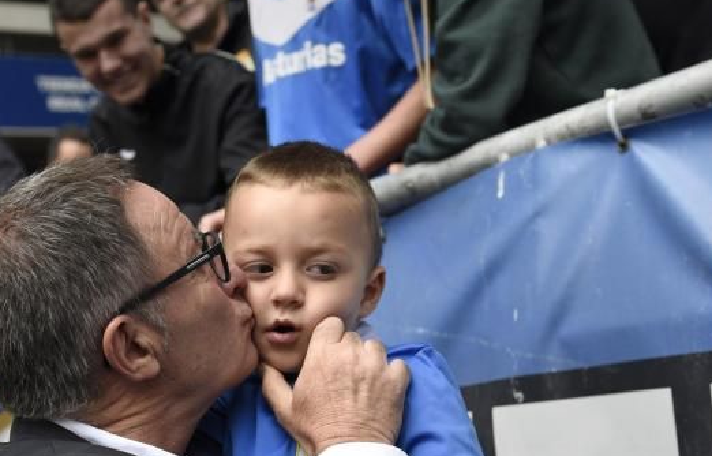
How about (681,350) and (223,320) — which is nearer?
(223,320)

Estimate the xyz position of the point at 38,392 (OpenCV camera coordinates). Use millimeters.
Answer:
(-370, 191, 1365)

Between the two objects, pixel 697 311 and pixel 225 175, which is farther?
pixel 225 175

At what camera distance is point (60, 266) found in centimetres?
133

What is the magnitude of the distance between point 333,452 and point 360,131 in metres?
1.81

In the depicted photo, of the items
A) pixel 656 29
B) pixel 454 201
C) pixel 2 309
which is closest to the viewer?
pixel 2 309

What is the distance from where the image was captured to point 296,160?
162 centimetres

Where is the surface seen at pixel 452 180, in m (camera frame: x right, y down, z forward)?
(0.18, -0.09, 2.28)

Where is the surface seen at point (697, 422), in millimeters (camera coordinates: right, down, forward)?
(497, 283, 1711)

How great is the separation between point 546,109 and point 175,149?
1297 mm

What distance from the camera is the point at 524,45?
7.73ft

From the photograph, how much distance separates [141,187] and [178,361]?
0.71 ft

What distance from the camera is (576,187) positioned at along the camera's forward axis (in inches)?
77.9

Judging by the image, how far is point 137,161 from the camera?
3462mm

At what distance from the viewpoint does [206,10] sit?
4285 millimetres

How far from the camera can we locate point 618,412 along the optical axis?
5.98 ft

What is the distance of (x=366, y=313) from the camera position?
1686 mm

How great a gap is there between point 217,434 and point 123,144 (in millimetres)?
2072

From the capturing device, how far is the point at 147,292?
4.53 feet

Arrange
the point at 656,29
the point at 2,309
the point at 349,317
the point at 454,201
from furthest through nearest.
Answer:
1. the point at 656,29
2. the point at 454,201
3. the point at 349,317
4. the point at 2,309

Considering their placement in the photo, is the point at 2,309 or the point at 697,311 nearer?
the point at 2,309

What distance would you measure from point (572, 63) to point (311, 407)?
1333 mm

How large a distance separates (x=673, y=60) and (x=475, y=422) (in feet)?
4.66
